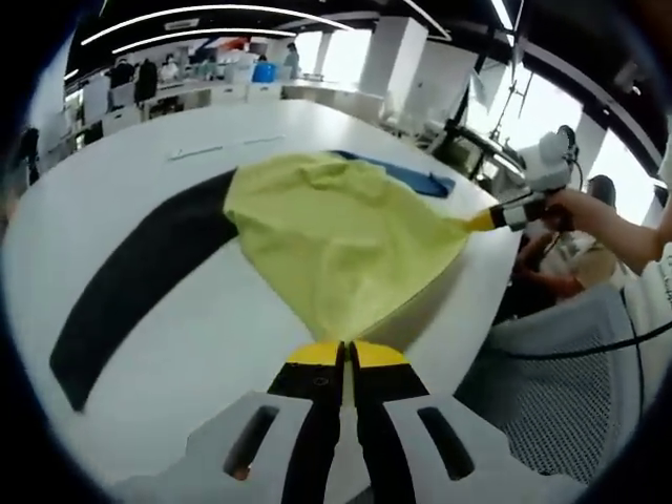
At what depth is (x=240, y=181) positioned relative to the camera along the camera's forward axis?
0.294 metres

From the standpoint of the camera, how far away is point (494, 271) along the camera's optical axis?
0.979 feet

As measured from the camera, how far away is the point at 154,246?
18.7 centimetres

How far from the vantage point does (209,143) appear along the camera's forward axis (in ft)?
1.318

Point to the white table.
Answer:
(156, 347)

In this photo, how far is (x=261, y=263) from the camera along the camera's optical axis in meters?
0.218

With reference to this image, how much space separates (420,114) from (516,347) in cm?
462.8

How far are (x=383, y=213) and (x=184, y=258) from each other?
0.268m

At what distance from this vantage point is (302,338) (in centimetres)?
17.5

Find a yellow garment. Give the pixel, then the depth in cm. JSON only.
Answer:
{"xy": [336, 236], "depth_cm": 25.5}

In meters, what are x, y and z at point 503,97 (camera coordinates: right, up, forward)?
(2.860, 2.731, 2.547)

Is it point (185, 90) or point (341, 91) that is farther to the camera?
point (341, 91)

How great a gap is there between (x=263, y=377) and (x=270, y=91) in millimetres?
2559

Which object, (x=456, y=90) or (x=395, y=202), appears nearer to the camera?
(x=395, y=202)

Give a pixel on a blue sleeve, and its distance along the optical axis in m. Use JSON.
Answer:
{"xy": [415, 181], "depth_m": 0.456}

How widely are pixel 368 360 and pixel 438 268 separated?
19.1 cm

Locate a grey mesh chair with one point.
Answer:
(568, 389)

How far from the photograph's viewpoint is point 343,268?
226mm

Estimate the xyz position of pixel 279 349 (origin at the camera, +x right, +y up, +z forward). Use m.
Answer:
(-0.054, -0.083, 0.164)

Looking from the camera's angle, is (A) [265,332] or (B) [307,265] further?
(B) [307,265]

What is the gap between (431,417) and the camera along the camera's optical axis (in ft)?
0.181
